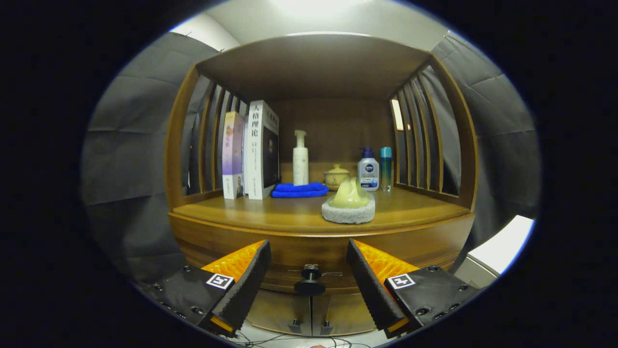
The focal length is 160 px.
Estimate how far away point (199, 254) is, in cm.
19.4
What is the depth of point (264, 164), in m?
0.36
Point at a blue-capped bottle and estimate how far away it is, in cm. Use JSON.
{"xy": [368, 174], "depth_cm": 42.1}
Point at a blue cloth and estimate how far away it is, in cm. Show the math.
Pixel: (314, 190)
Endpoints: (272, 191), (327, 189)
Size in pixels = √((327 − 272)² + (191 − 189)²) = 55 px
True size ≈ 13.4 cm
Depth = focal length × true size ÷ size in pixels = 160 × 13.4 ÷ 55 = 39.0 cm
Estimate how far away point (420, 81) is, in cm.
24.6
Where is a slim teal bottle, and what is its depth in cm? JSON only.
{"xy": [385, 151], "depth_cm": 41.6}
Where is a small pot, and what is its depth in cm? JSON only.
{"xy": [335, 175], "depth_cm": 42.9}
